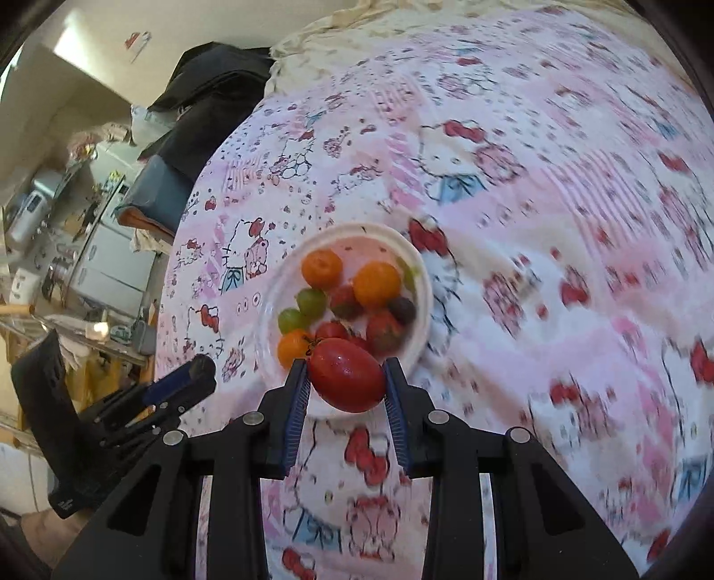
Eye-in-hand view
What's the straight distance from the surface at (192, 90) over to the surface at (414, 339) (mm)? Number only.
1225
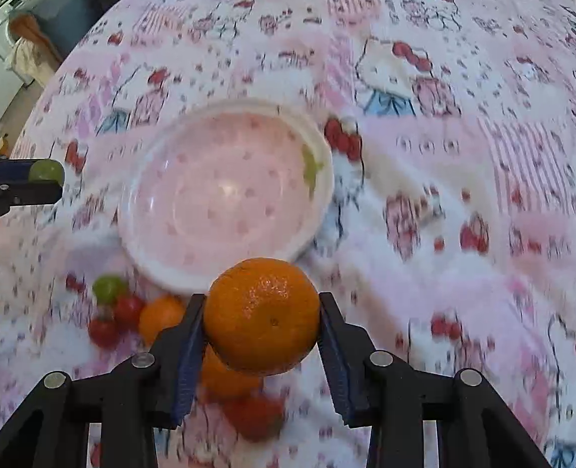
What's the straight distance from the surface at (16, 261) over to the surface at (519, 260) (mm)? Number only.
502
